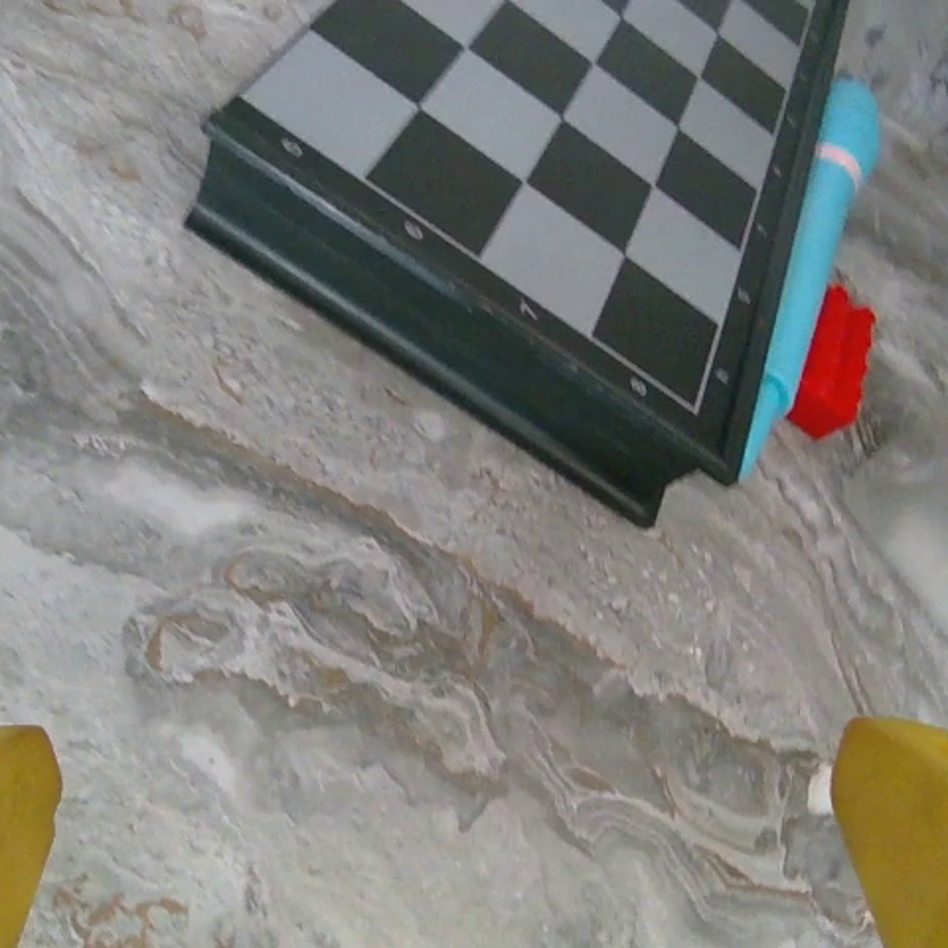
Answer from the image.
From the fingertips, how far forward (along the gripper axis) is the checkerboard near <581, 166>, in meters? 0.208 m ahead.
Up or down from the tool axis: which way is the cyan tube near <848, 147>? Go up.
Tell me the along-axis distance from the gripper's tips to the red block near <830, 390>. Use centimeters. Approximately 22.1 cm.
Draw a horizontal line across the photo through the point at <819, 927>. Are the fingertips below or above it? In the photo, the fingertips are above the point at <819, 927>.
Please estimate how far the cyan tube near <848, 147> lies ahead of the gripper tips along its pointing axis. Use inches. Around 12.0 in forward.
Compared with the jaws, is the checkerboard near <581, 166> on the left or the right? Looks like right.
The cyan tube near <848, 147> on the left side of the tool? no
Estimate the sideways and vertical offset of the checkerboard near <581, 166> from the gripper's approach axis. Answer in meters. Go 0.047 m right and 0.053 m up.
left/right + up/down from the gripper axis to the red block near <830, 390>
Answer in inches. Go 6.1 in right and 1.1 in down.
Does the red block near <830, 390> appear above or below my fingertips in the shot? The red block near <830, 390> appears above the fingertips in the shot.
